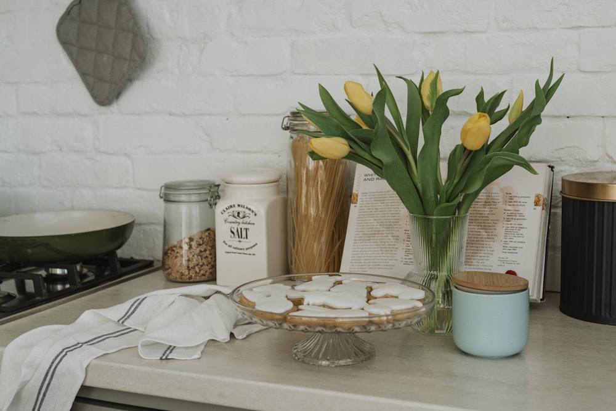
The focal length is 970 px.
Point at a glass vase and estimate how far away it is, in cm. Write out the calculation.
Location: (437, 264)
Opposite edges: (436, 333), (438, 217)
Size in pixels = sqrt((438 - 436)^2 + (333 - 217)^2) = 116 px
Real size ≈ 18.0 cm
Depth = focal length * real size / size in pixels = 970 * 18.0 / 116 = 150.5 cm
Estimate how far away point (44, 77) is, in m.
2.143
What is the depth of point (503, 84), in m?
1.753
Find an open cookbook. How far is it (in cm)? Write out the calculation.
Location: (488, 228)
Opposite edges: (347, 230), (549, 226)
Size in pixels = sqrt((549 - 347)^2 + (230 - 226)^2) = 202 px
Real size ≈ 34.6 cm
Depth = focal length * real size / size in pixels = 970 * 34.6 / 202 = 166.1 cm
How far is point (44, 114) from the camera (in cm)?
215.5
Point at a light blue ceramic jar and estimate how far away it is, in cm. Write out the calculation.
Location: (490, 319)
Opposite edges: (453, 311), (528, 326)
Size in pixels = sqrt((528 - 453)^2 + (326 - 311)^2) = 76 px
Real size ≈ 11.1 cm
Depth = focal length * real size / size in pixels = 970 * 11.1 / 76 = 141.7 cm
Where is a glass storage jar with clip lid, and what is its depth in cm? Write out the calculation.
Location: (315, 201)
Opposite edges: (297, 111), (322, 272)
Size in pixels = sqrt((322 - 297)^2 + (272 - 111)^2) = 163 px
Real size ≈ 29.4 cm
Depth = focal length * real size / size in pixels = 970 * 29.4 / 163 = 175.0 cm
